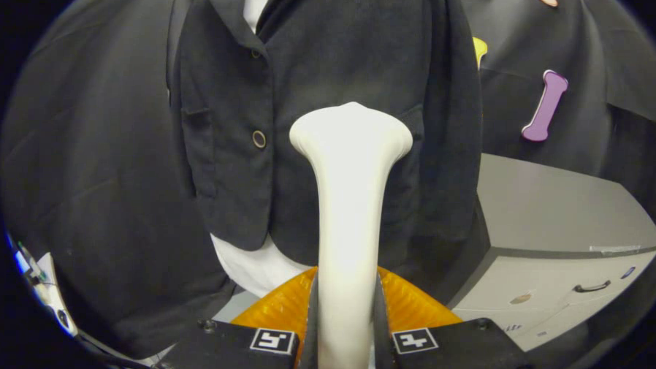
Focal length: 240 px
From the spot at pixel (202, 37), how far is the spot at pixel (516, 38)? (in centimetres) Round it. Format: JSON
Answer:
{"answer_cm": 80}
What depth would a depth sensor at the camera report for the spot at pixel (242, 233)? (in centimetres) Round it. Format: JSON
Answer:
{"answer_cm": 32}
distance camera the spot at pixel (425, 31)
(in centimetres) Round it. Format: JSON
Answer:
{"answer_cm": 18}
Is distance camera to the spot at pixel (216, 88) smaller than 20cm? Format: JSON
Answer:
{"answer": false}
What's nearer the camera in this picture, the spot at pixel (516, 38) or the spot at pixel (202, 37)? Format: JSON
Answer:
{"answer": "spot at pixel (202, 37)"}
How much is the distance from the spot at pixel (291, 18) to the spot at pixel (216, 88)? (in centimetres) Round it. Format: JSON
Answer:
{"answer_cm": 14}
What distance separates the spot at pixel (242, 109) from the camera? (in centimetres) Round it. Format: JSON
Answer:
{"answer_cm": 26}
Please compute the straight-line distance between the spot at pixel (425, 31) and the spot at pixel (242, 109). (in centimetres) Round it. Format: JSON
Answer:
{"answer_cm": 23}
